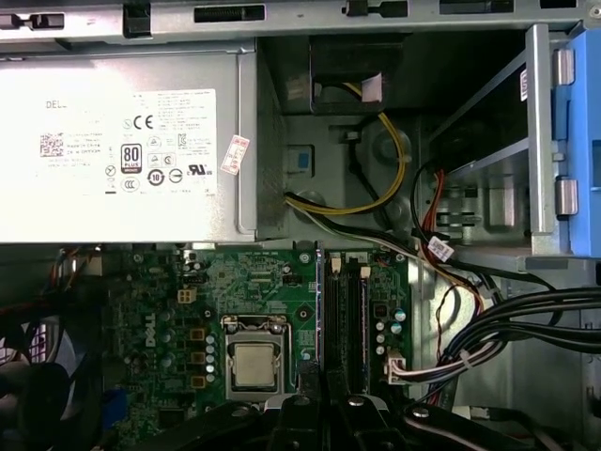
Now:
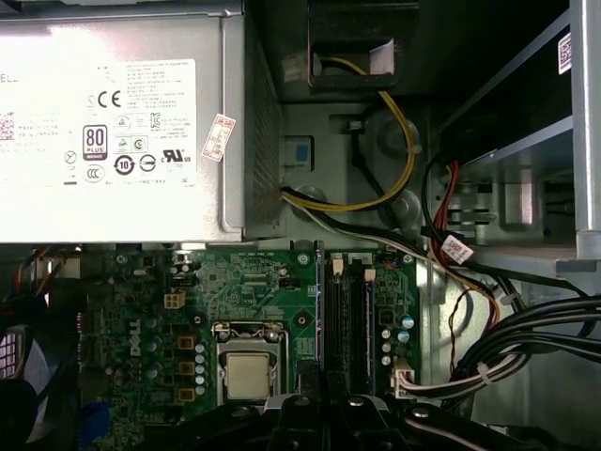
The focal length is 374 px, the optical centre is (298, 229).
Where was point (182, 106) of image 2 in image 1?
[205, 128]
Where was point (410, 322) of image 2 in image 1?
[402, 315]
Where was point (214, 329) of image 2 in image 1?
[223, 322]
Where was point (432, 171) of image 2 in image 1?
[422, 178]
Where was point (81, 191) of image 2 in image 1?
[119, 199]
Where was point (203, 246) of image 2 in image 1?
[212, 246]
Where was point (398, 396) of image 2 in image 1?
[391, 382]
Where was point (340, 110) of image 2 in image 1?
[339, 121]
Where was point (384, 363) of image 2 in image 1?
[378, 352]
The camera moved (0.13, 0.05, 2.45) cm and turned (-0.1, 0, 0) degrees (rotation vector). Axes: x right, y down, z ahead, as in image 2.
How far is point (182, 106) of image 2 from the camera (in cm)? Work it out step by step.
Match in image 1: (205, 128)
Lens distortion: small
Without the rotation = (205, 128) rotated by (0.1, 0, 0) degrees = (205, 127)
Shift in x = 205 - 182 = 23 px
Pixels from centre = 205 - 298 = -93 px
Depth = (focal length · move right - pixels from centre · move ahead) / shift = (374 · 0.13 - (-93) · 2.45) / 23 = (48.62 - (-227.85)) / 23 = 276.47 / 23 = 12.0 cm
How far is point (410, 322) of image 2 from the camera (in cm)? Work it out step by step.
Match in image 1: (402, 315)
Lens distortion: small
Without the rotation = (402, 315) rotated by (0.1, 0, 0) degrees = (402, 314)
Shift in x = 402 - 410 = -8 px, too small to triangulate
Estimated depth ≈ 25.0 cm
